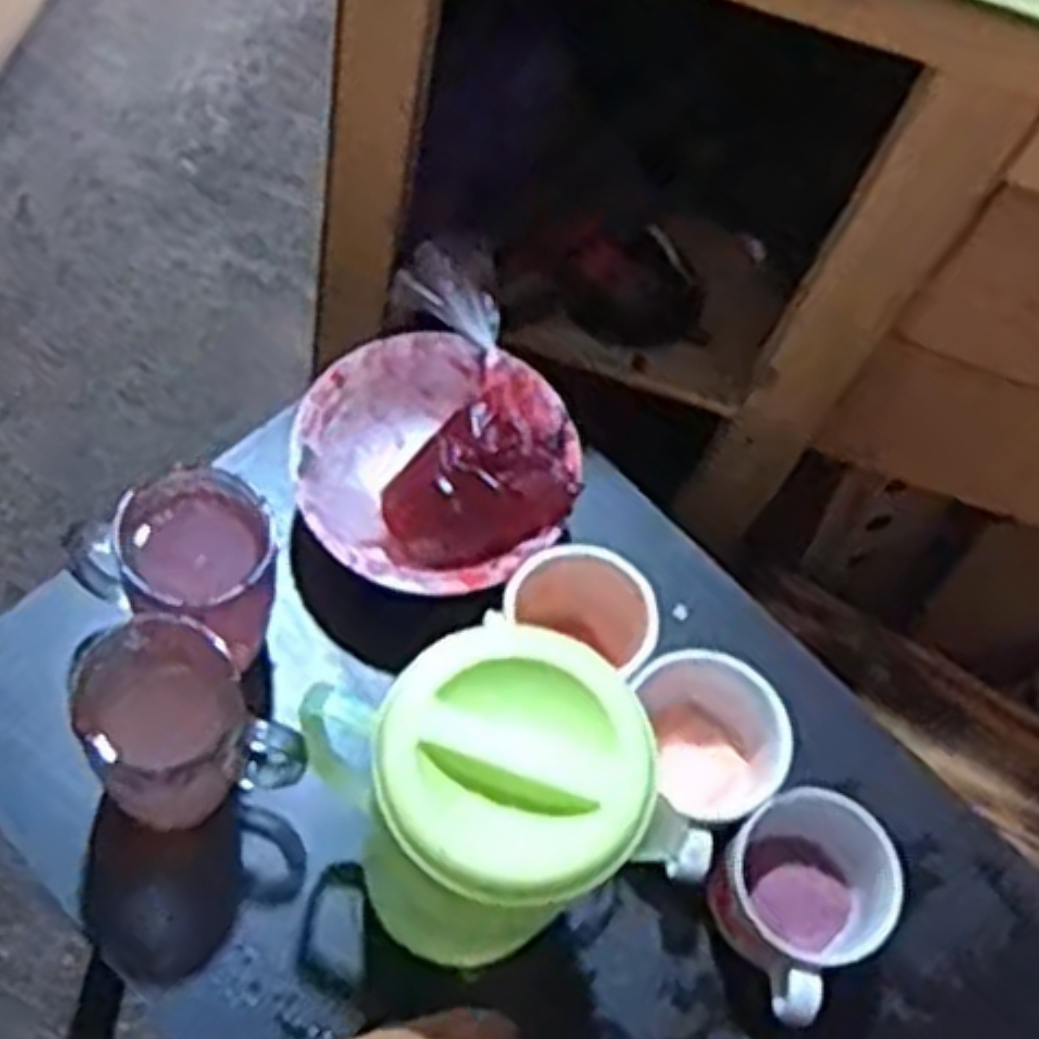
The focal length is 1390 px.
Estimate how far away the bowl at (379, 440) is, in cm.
76.2
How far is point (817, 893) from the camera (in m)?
0.660
